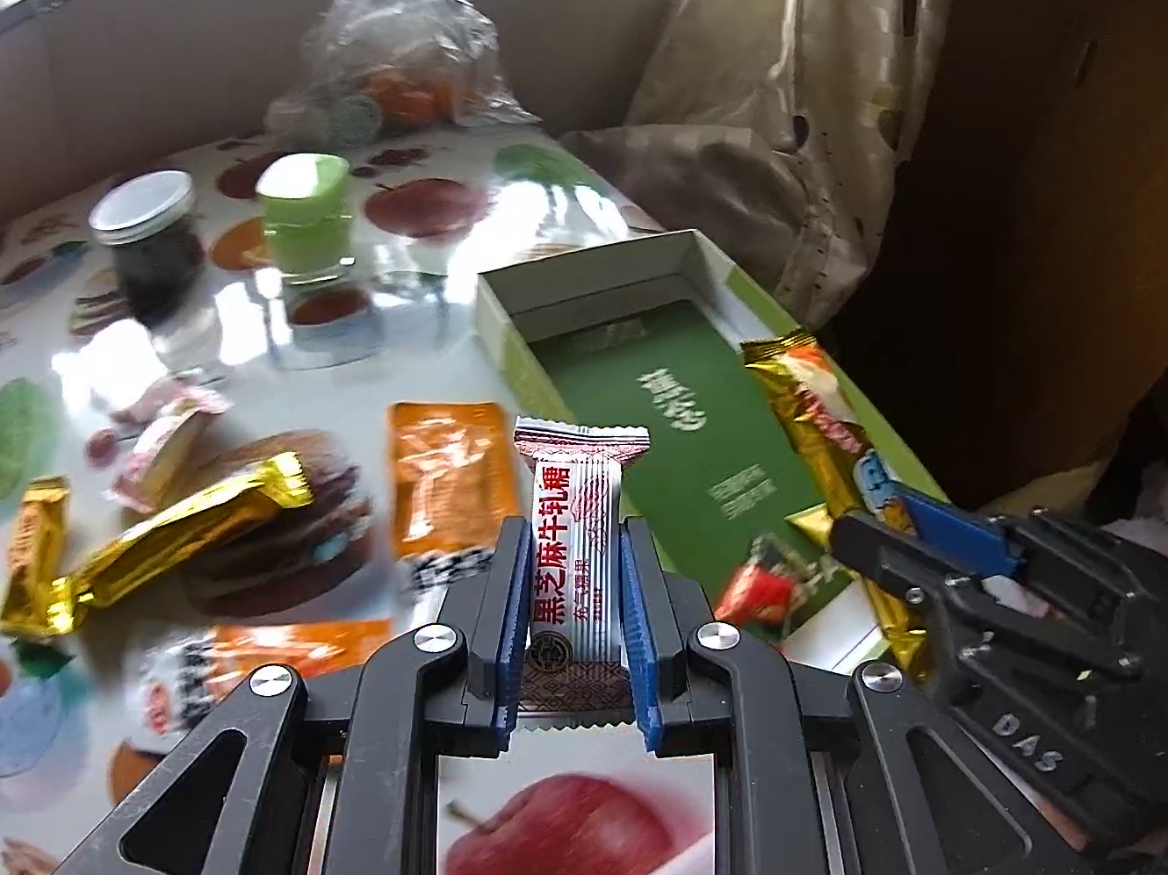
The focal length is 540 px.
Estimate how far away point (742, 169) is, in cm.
57.8
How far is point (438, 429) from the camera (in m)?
0.236
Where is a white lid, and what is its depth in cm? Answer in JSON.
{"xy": [146, 202], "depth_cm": 23.3}
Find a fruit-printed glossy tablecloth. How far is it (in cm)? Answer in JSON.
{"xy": [161, 353], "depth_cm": 23.8}
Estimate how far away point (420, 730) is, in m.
0.060
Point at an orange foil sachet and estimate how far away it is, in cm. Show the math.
Location: (446, 484)
Opposite edges: (394, 497), (516, 493)
Span in the image = sqrt((516 - 394)^2 + (497 - 493)^2) = 122 px
True span: about 5.1 cm
Depth = focal length * true span / span in the image = 540 * 5.1 / 122 = 22.6 cm
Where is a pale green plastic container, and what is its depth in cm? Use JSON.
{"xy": [306, 212], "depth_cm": 25.4}
